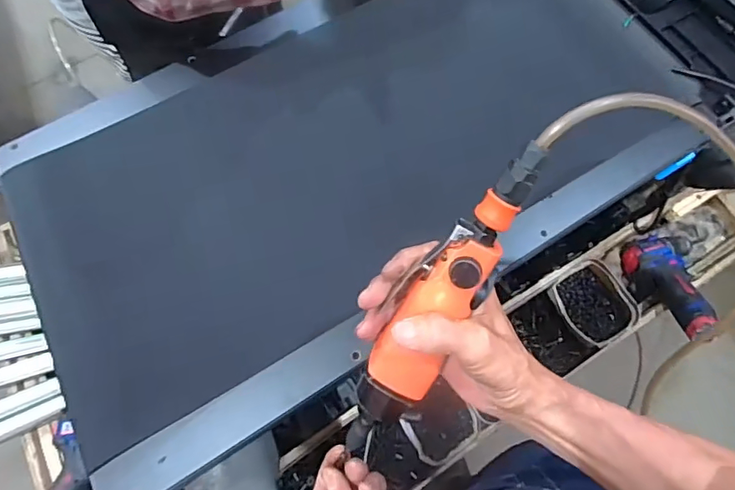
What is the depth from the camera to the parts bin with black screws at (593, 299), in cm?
83.7
